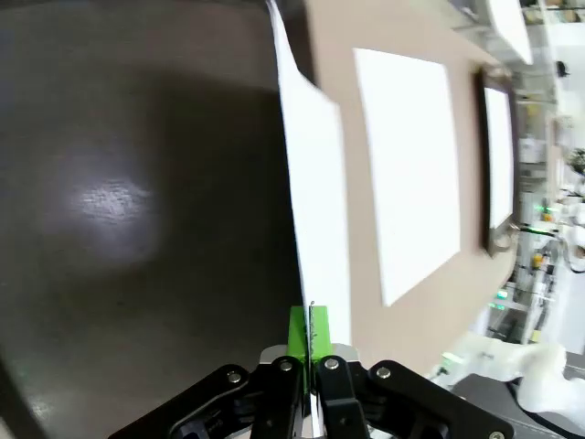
Range to the point at <74, 304>, in centimetres? Number only.
Answer: 17.2
I need to know if the point at <471, 291> is closer than 30 centimetres to the camera. (yes/no)
Answer: no
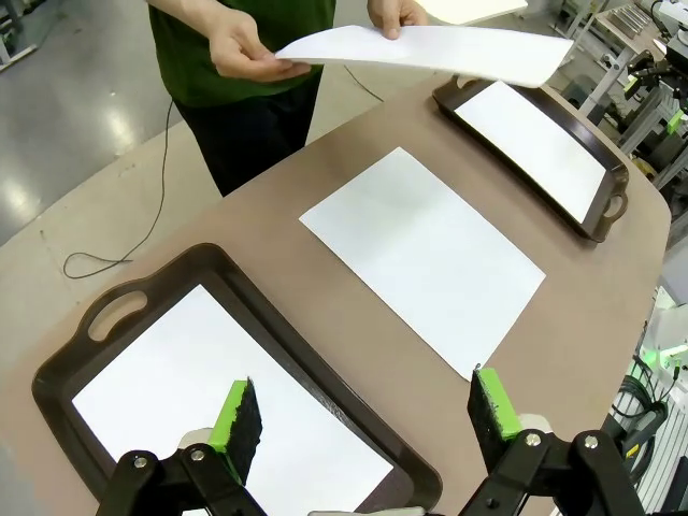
Range to the point at <372, 189>, in centimetres? Number only.
Answer: 53.1
I need to know if the point at <120, 183> is closer than 200 centimetres to the camera. (yes/no)
Answer: yes
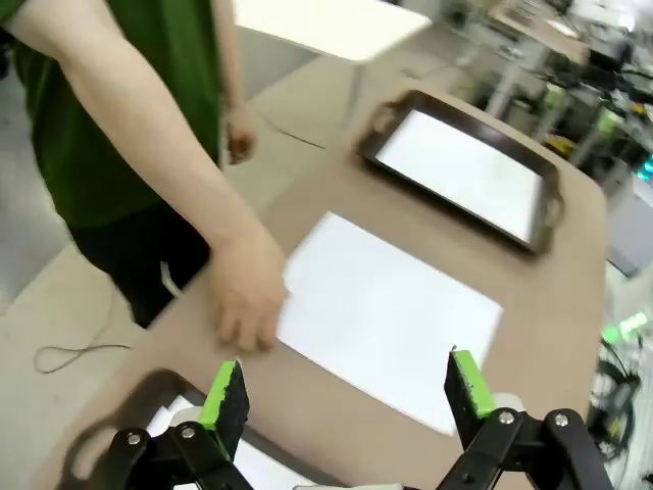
Range to the point at <565, 187>, in centimetres? Number only.
Answer: 68.8
I need to know if the point at <14, 369> is closer than 200 centimetres to the camera. (yes/no)
Answer: yes
